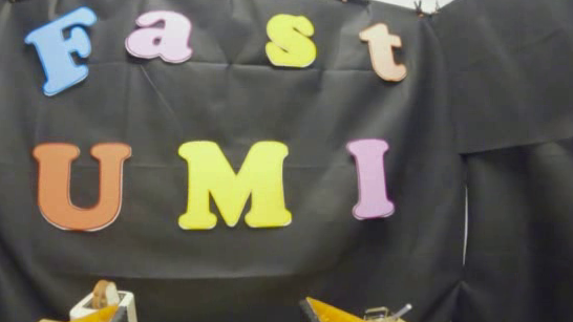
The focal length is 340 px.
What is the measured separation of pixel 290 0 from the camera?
122.9cm

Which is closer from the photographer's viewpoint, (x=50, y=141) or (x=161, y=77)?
(x=50, y=141)

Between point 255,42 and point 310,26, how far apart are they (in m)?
0.24

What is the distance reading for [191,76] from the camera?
1.05 meters

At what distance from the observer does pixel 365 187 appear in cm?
113.4

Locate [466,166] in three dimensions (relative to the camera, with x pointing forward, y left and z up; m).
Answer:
(1.262, -0.739, -0.014)

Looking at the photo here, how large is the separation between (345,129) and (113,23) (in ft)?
3.00

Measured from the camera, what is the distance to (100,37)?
0.99 meters

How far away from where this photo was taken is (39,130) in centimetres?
86.9

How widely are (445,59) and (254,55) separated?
0.86 m

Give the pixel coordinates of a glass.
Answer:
(380,318)

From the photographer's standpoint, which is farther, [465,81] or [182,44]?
[465,81]

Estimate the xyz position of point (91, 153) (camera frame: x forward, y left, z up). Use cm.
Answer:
(90.7, 57.4, 3.1)

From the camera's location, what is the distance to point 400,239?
1.15 m

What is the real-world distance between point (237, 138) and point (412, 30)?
99.0cm

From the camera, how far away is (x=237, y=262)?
0.96m

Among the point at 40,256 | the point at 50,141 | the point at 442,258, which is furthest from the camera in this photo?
the point at 442,258

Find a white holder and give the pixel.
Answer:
[130,309]

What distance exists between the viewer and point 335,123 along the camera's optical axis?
3.796 ft
